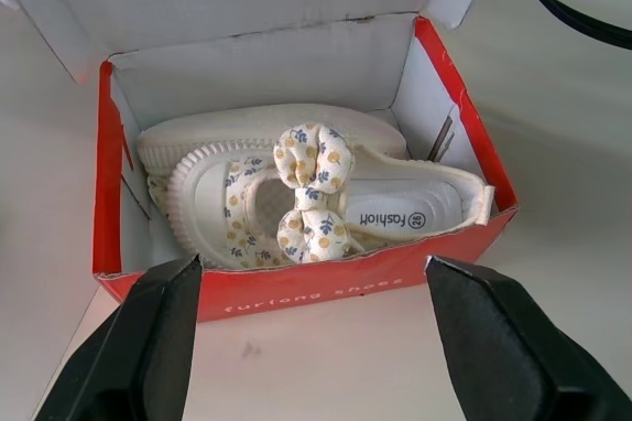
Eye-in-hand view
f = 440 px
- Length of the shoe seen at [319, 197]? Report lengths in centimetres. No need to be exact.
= 14
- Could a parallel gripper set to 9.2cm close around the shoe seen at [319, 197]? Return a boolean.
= true
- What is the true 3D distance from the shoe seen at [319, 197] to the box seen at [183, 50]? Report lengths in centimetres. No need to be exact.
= 13
